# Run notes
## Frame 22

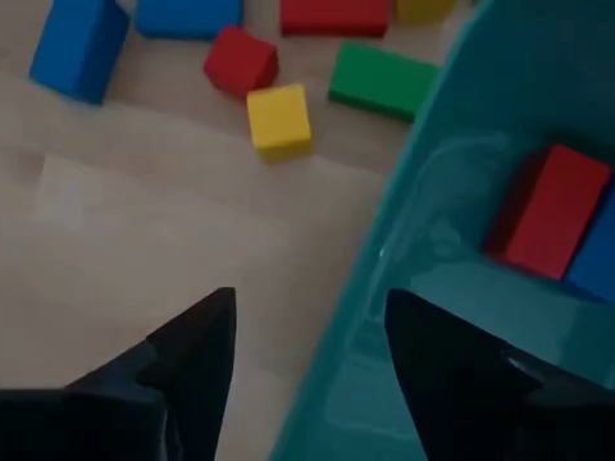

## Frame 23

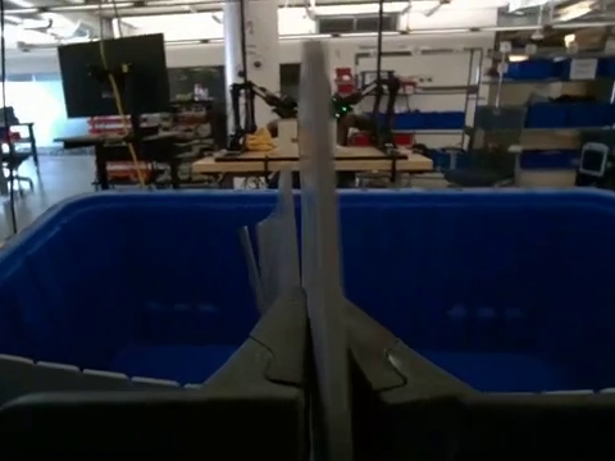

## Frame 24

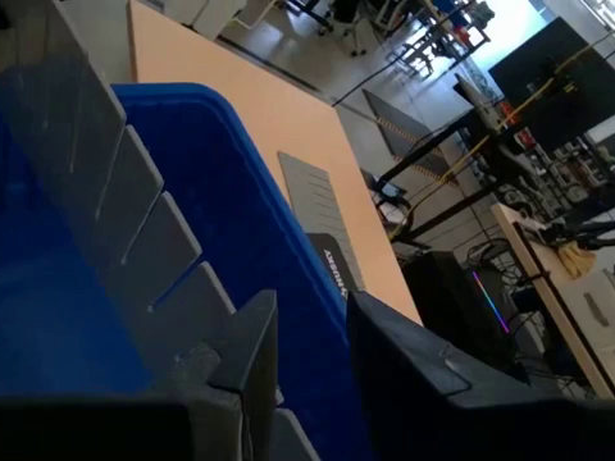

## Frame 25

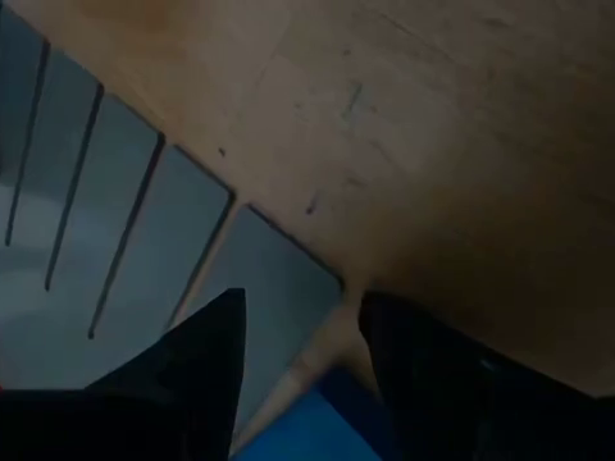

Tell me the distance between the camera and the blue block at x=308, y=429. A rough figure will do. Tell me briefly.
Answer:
12 cm.
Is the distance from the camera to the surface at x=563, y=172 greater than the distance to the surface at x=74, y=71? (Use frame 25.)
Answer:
no
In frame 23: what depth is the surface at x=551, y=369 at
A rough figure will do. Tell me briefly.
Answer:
47 cm or so.
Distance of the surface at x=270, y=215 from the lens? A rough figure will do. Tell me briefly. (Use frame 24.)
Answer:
Estimated at 50 cm.
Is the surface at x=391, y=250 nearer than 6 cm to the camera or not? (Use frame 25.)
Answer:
no
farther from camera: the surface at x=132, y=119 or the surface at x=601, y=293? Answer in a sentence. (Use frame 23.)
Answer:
That would be the surface at x=132, y=119.
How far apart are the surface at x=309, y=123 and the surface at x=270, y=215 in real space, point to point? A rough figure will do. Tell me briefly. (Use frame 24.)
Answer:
Approximately 77 cm.
